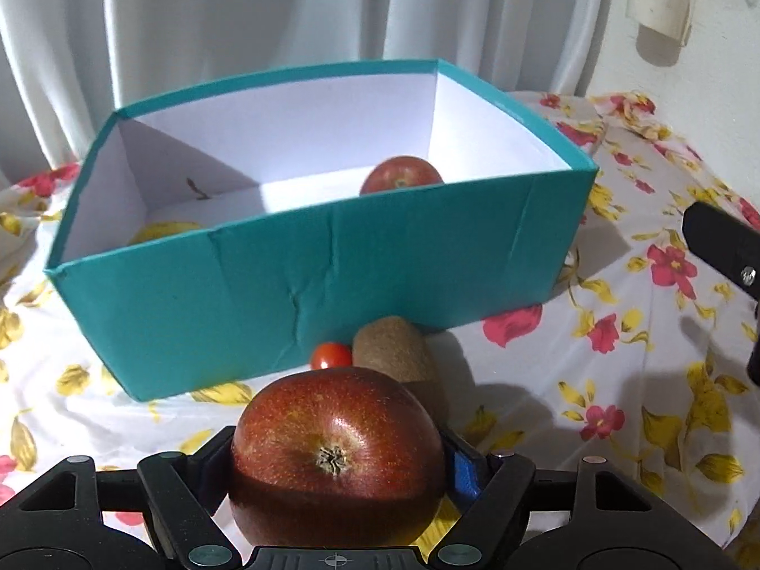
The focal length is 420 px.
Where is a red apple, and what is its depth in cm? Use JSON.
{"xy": [337, 456], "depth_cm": 10.3}
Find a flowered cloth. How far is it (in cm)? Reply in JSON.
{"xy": [626, 369], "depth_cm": 23.2}
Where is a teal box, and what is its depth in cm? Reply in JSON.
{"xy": [287, 262], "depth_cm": 18.1}
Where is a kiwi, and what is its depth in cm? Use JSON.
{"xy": [391, 346], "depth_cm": 20.9}
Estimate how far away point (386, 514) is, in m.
0.100
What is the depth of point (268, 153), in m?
0.348
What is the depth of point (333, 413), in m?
0.108
